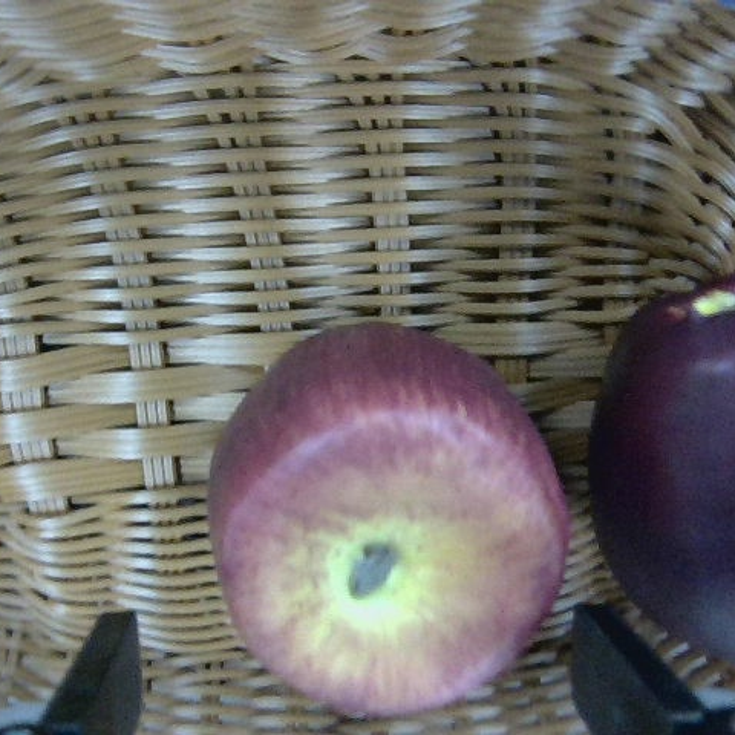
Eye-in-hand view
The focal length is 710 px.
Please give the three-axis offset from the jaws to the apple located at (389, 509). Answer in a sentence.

Move the gripper 0.005 m right, 0.035 m up and 0.027 m back.

